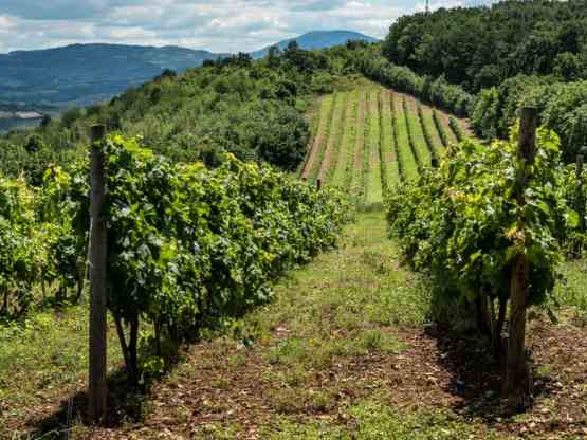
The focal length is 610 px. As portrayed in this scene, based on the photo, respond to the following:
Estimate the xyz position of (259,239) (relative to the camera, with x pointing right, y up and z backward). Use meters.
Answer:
(-0.75, -0.44, -13.56)

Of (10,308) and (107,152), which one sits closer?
(107,152)

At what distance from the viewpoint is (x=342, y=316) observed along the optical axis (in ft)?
37.0

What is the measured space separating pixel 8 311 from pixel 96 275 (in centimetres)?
752

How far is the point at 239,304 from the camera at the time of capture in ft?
38.2

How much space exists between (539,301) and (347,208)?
31.8 m

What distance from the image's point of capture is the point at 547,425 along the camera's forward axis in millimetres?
6432

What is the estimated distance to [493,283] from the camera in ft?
24.8

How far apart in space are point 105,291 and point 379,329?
5502mm

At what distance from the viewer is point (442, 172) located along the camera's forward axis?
44.6ft

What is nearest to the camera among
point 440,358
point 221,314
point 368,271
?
point 440,358

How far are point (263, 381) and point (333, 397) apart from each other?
1149 millimetres

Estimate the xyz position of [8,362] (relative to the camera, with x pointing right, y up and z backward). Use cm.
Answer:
(-419, -210, -901)

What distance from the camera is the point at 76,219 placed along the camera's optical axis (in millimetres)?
7447

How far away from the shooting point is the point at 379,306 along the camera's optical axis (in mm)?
12011

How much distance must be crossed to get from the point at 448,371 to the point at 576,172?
1315 centimetres

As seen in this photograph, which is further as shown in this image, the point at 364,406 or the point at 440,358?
the point at 440,358

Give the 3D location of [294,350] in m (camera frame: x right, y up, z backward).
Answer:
(0.02, -2.02, -9.41)

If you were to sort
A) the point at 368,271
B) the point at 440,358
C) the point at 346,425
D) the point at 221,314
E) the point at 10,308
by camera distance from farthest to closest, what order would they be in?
the point at 368,271 → the point at 10,308 → the point at 221,314 → the point at 440,358 → the point at 346,425

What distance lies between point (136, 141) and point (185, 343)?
13.4 ft

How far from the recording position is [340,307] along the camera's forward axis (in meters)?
12.1

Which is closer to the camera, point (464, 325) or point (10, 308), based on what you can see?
point (464, 325)

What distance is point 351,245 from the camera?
25.9 meters
